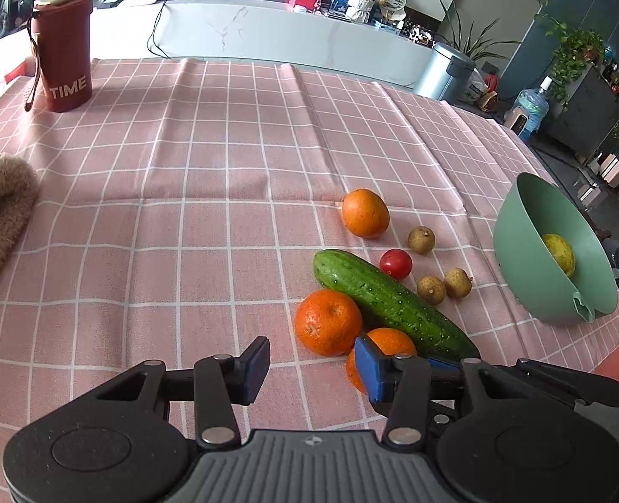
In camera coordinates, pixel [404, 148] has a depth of 40.4cm.
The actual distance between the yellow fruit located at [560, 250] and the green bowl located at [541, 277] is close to 9.1cm.
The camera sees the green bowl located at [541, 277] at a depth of 23.8cm.
